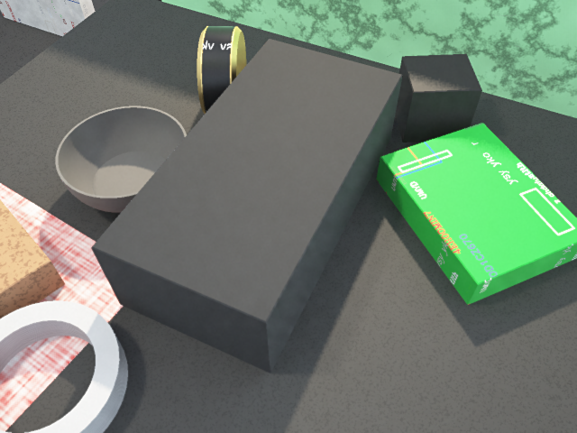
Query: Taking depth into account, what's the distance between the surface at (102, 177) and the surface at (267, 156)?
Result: 17.1 centimeters
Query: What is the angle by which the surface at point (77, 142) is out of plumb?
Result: 12°
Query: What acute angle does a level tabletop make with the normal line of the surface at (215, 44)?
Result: 73°
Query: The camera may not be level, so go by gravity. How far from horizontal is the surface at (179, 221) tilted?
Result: 0°
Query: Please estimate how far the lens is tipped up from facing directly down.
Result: 38°
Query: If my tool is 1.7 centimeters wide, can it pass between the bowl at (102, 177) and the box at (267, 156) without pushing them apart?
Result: No
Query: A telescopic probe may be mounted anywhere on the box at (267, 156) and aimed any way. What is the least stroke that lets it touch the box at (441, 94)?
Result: 1.1 centimeters
